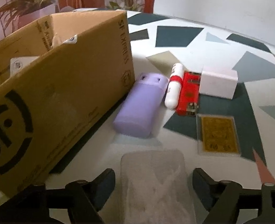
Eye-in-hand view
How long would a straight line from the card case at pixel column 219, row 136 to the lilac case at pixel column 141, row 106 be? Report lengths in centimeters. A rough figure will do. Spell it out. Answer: Nine centimetres.
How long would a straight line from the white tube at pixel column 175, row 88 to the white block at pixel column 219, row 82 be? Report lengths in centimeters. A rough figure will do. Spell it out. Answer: Six centimetres.
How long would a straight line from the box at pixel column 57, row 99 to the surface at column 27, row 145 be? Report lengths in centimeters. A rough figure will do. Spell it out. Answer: Five centimetres.
